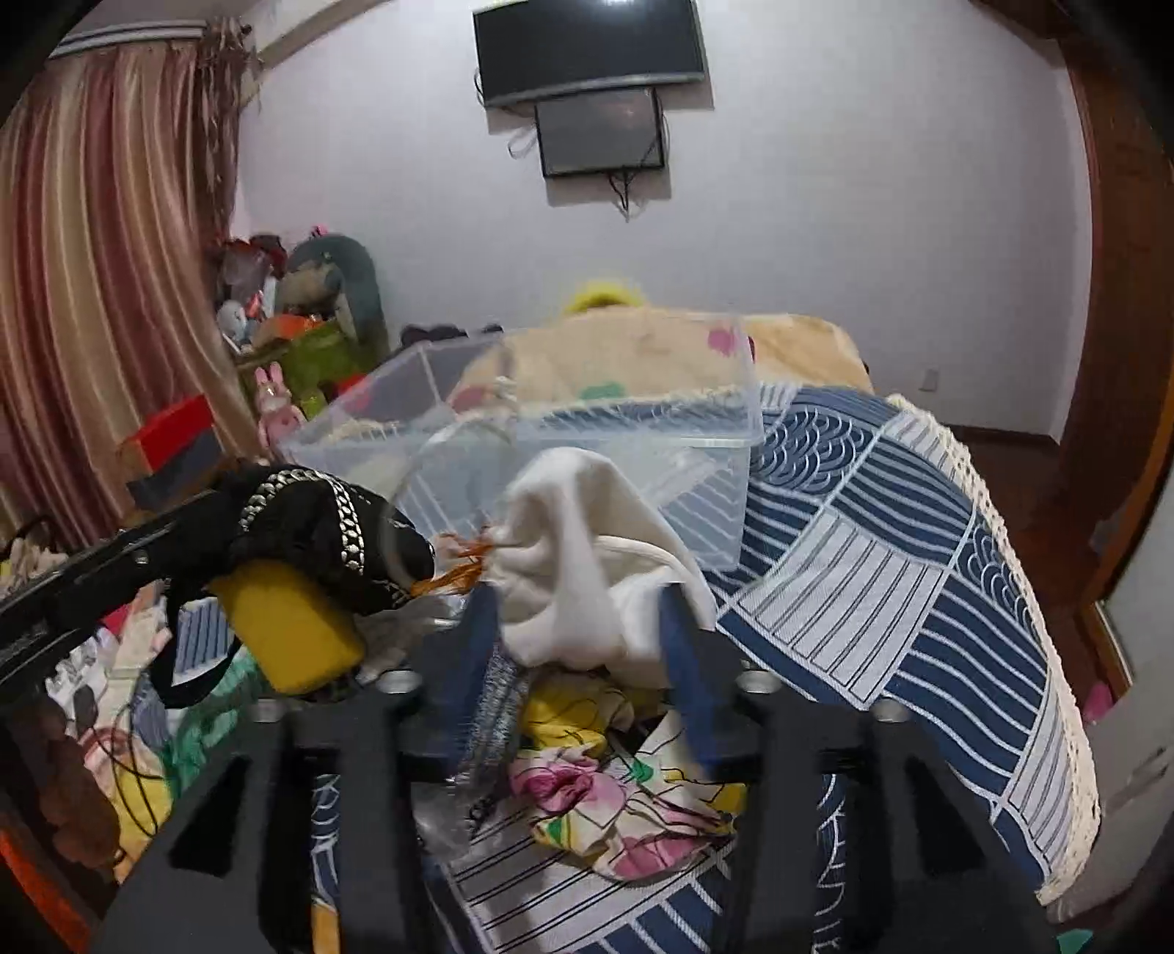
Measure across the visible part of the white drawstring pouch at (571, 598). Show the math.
Physical size: about 6.2 cm
Opposite edges: (510, 654), (661, 517)
Apparent size = sqrt((661 - 510)^2 + (654 - 517)^2) = 204 px
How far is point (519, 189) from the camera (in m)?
1.300
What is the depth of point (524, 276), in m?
1.479
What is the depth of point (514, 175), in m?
1.272
